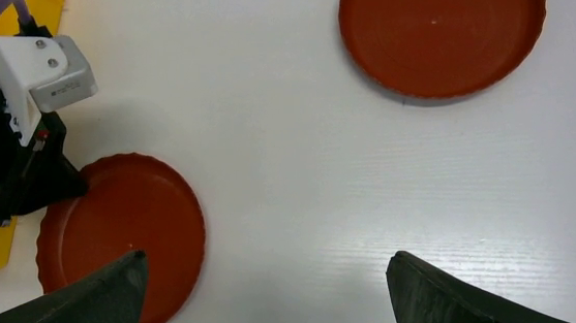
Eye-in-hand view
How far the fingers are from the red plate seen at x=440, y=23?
330 millimetres
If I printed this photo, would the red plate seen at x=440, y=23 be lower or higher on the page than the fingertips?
higher
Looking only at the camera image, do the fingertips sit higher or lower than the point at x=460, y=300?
higher
